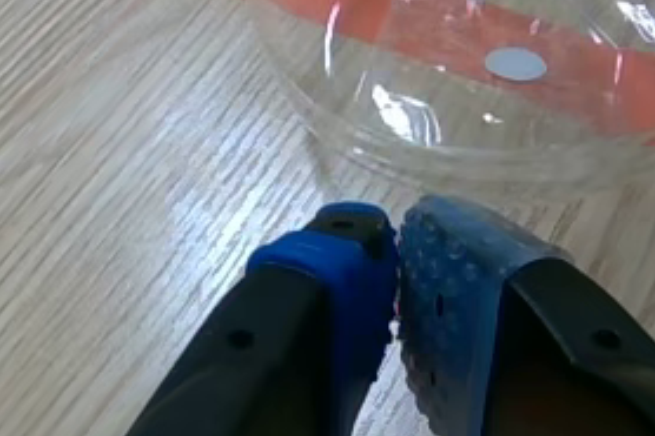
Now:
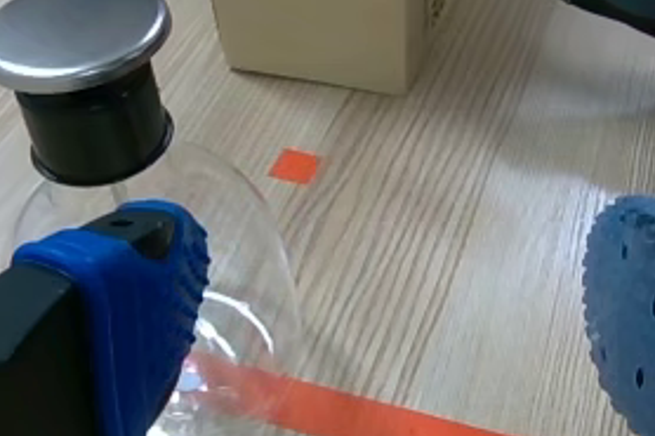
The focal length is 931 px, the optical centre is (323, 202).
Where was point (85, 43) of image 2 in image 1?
out of view
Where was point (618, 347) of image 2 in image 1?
on the gripper
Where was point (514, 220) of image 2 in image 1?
out of view
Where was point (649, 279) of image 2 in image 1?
on the gripper
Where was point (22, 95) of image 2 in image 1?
out of view
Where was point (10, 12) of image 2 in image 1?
out of view
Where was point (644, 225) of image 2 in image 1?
on the gripper
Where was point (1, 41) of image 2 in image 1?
out of view
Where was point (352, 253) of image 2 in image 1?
out of view
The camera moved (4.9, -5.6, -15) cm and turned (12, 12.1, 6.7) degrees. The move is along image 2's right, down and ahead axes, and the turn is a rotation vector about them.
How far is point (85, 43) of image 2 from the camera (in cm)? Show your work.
Match in image 1: out of view, so can't triangulate
Depth: about 23.0 cm
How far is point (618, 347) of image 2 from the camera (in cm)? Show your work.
Match in image 1: it moves with the camera, so can't triangulate
Depth: about 13.3 cm
